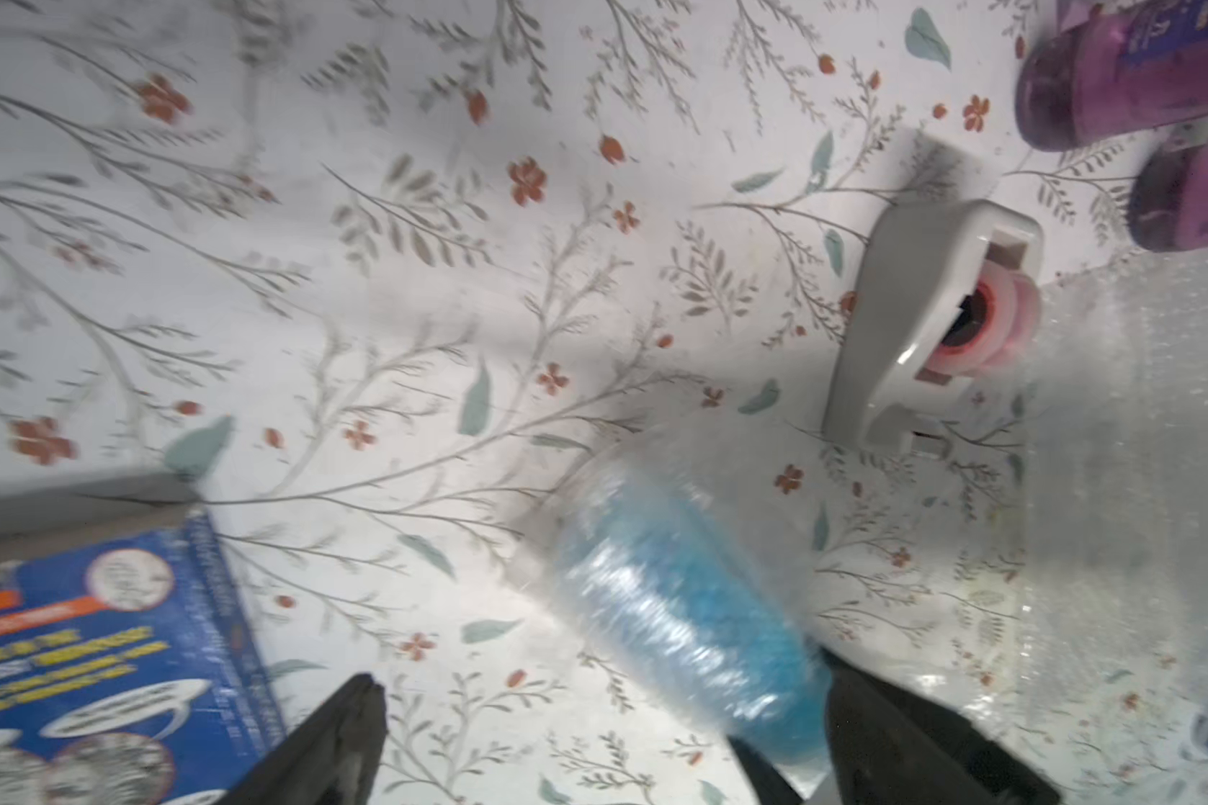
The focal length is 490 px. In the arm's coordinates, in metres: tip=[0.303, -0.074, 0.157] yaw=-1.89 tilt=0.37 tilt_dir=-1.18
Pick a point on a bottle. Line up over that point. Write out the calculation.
Bottle: at (1101, 78)
Going straight down, the gripper lands at: (514, 465)
Error right in the image ~ 0.270 m
Error up in the image ~ 0.163 m
Image right, in the arm's axes = (cos(yaw), sin(yaw)) = (cos(-1.89), sin(-1.89)) = (-0.314, -0.949)
Image up, in the arm's axes = (-sin(yaw), cos(yaw)) = (0.949, -0.314)
Move = error right * image right + error up * image up = 0.270 * (-0.314, -0.949) + 0.163 * (0.949, -0.314) = (0.070, -0.307) m
New position = tip + move = (0.303, -0.074) + (0.070, -0.307) = (0.373, -0.381) m
Length of the move = sqrt(0.070**2 + (-0.307)**2) = 0.315 m
Lined up before moving (within 0.02 m)? 0.315 >= 0.02, so no
